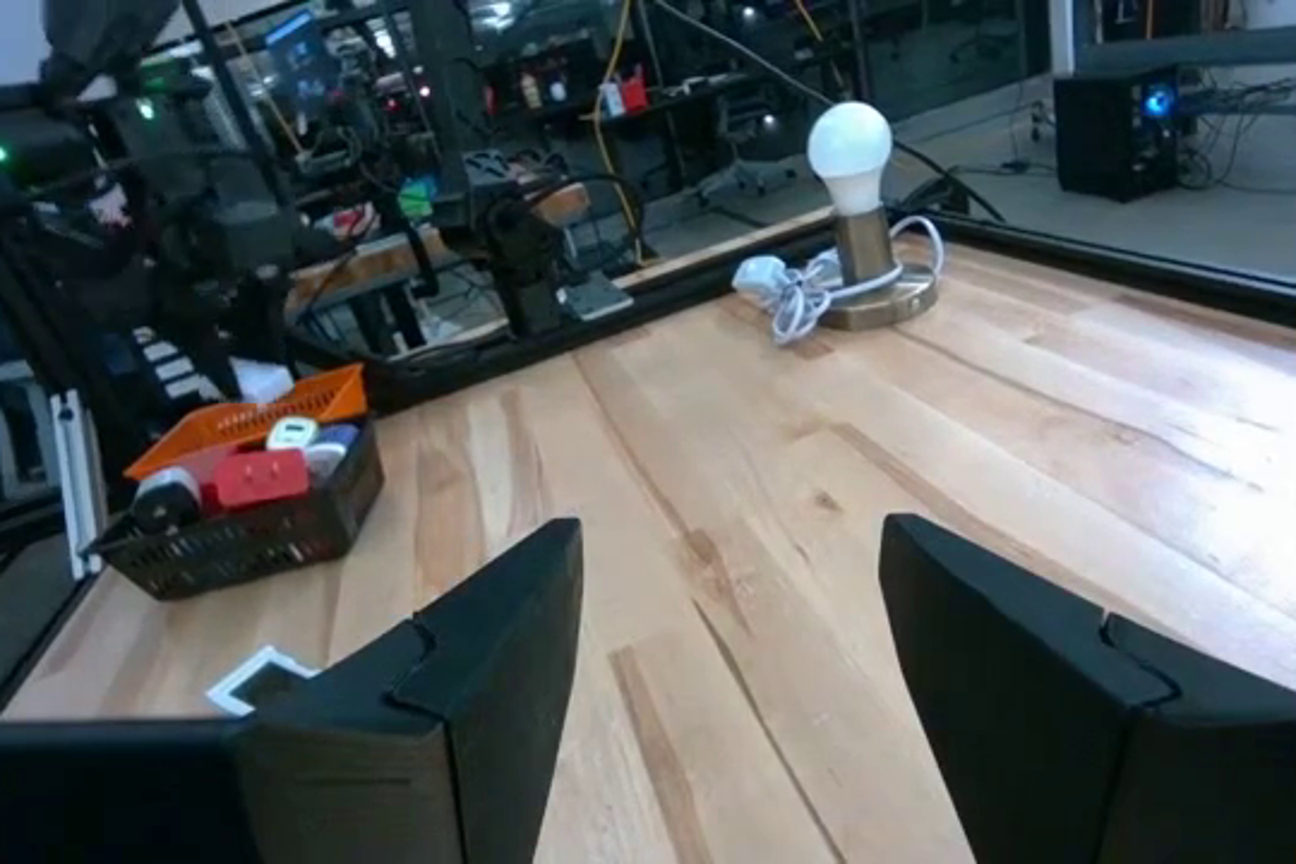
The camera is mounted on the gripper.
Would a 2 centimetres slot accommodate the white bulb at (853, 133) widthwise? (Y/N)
N
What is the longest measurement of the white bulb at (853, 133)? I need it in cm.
8.2 centimetres
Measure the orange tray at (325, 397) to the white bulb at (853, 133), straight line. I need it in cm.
45.5 centimetres
